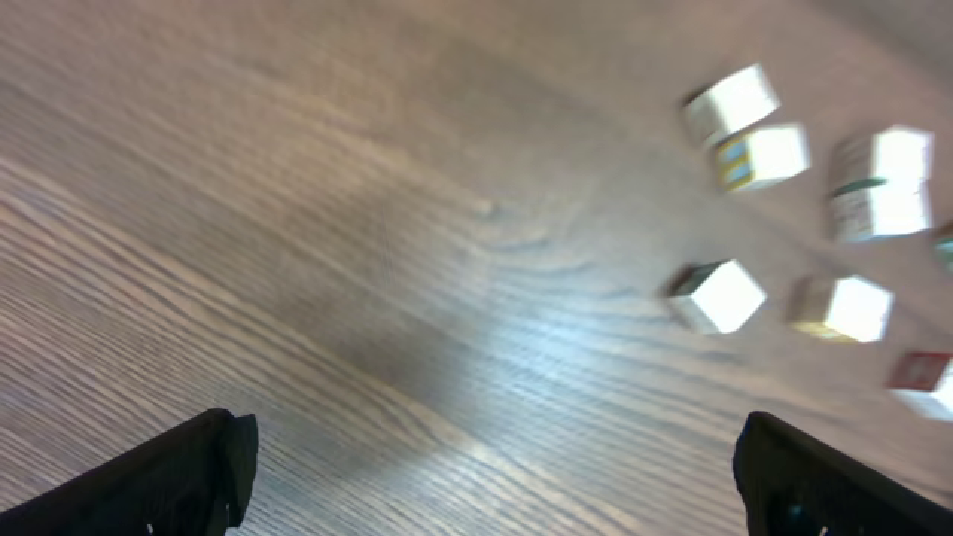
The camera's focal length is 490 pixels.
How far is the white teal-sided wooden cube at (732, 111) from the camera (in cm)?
29.8
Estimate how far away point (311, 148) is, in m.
0.284
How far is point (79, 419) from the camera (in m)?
0.249
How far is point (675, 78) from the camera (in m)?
0.322
